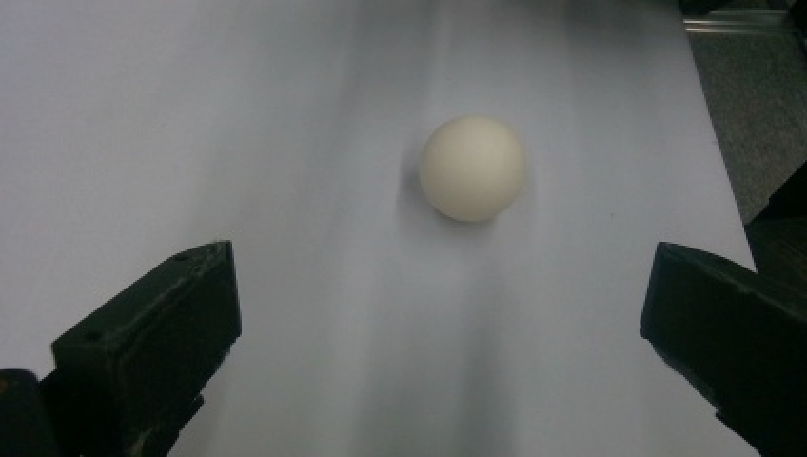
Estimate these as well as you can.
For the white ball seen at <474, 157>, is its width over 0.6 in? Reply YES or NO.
YES
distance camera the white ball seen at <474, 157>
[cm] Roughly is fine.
14
